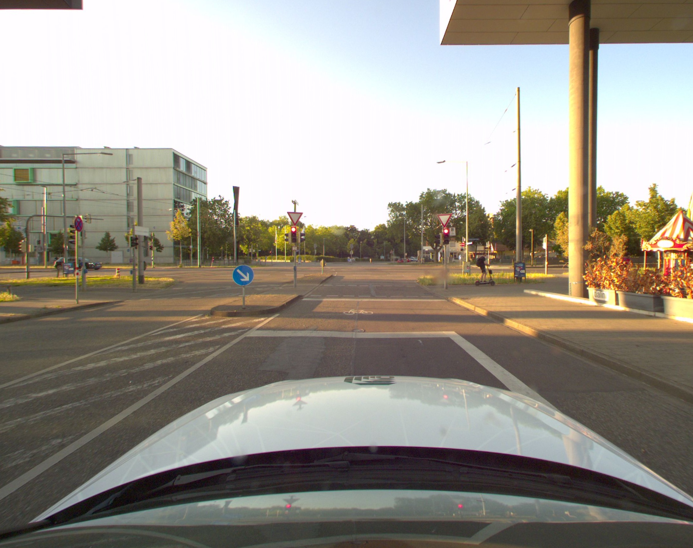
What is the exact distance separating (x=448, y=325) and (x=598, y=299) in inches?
217

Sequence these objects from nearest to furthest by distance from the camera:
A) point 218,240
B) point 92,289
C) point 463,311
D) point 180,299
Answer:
1. point 463,311
2. point 180,299
3. point 92,289
4. point 218,240

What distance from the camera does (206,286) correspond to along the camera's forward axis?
1846 cm

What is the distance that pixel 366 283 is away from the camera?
724 inches

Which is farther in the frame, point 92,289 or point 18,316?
point 92,289

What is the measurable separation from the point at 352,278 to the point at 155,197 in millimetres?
68777

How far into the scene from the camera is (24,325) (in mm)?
8429

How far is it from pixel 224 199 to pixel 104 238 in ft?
82.5

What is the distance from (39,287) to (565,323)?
81.0 feet

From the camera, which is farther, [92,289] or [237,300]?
[92,289]

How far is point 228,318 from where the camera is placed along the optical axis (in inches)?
331

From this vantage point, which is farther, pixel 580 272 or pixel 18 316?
pixel 580 272

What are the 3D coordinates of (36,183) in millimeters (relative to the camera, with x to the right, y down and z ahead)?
(-70335, -20467, 73670)

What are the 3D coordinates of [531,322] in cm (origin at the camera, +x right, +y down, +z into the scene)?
(407, 105, 652)

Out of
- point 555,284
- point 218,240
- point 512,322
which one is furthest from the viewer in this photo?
point 218,240

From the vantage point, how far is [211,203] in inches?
2931

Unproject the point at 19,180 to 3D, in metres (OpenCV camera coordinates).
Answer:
(-73.54, -21.10, 73.26)

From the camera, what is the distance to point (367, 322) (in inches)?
297

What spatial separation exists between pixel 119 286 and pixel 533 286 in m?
22.8

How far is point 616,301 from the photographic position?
8167mm

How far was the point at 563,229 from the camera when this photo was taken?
11.4 m

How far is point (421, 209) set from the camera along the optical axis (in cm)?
6450

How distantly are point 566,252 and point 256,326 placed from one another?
11.8m
